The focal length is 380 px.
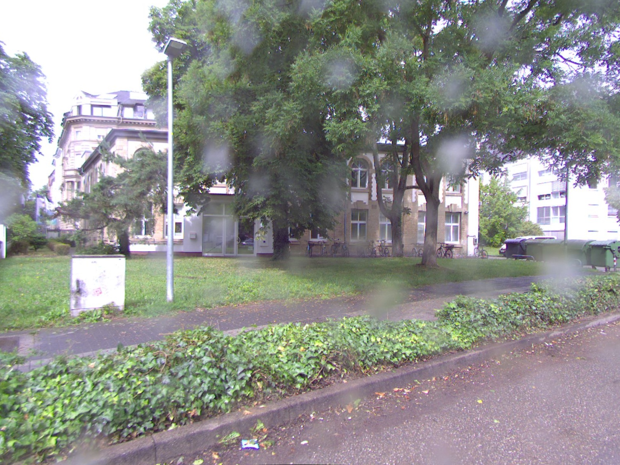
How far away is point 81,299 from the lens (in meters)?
6.11

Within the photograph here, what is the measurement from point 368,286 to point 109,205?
14238mm

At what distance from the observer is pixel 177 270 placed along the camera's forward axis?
13283 mm

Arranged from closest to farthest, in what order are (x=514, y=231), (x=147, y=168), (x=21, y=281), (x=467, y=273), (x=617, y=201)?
(x=21, y=281) → (x=467, y=273) → (x=147, y=168) → (x=617, y=201) → (x=514, y=231)

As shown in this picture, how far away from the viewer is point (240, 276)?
1110cm

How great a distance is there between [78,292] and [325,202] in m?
9.75

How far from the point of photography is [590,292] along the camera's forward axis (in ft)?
22.8

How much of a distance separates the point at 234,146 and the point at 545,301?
8787mm

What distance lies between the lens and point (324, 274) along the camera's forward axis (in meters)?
11.8

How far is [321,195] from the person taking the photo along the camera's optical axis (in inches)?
563

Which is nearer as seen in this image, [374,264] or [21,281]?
[21,281]

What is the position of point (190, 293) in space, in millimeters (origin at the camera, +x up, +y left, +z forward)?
(-1179, 2429, 7669)

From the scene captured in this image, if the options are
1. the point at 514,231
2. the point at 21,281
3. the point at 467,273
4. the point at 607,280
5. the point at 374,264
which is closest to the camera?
the point at 607,280

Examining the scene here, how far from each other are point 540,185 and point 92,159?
2087 inches

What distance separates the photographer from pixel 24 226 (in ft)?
72.6

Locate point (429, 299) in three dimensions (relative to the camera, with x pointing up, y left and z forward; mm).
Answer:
(-1372, -2555, 8182)

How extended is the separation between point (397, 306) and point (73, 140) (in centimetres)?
5510

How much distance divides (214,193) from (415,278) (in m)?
15.4

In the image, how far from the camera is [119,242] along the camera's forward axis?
19.7m

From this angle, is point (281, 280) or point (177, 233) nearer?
point (281, 280)

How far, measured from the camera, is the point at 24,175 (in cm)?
3079

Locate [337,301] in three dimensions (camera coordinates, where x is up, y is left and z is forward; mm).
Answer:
(-1380, -567, 7934)

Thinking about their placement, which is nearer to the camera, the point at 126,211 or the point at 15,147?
the point at 126,211
